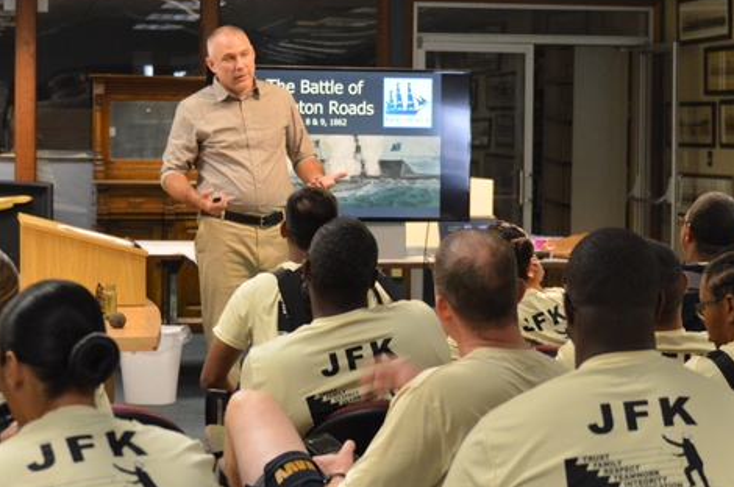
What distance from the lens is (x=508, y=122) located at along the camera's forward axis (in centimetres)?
1358

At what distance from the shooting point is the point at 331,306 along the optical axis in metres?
3.61

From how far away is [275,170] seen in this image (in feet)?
21.4

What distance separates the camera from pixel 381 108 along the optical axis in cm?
929

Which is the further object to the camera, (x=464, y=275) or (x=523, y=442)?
(x=464, y=275)

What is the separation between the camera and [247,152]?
646 centimetres

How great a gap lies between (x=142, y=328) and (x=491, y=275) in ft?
9.19

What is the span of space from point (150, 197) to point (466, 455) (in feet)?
31.4

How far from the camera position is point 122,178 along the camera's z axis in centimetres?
1172

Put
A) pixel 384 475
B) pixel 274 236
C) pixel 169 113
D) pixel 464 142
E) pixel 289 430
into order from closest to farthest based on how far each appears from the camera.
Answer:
pixel 384 475 → pixel 289 430 → pixel 274 236 → pixel 464 142 → pixel 169 113

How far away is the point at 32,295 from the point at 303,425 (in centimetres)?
125

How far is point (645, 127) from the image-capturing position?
13.1m

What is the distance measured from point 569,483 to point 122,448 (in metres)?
0.66

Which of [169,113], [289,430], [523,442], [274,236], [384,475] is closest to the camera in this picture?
[523,442]

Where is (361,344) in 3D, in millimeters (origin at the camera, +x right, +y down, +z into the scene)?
(-11, 236, 3573)

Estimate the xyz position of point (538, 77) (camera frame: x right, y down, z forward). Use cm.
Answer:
(154, -150, 1347)

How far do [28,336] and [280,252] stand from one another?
13.3ft

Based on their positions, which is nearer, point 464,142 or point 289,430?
point 289,430

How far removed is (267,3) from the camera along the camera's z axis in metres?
13.3

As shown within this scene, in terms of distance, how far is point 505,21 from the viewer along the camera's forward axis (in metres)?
13.3

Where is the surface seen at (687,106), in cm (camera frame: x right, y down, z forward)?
(283, -120, 1303)

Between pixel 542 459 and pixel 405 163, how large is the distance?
7009 mm

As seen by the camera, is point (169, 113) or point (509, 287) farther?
point (169, 113)
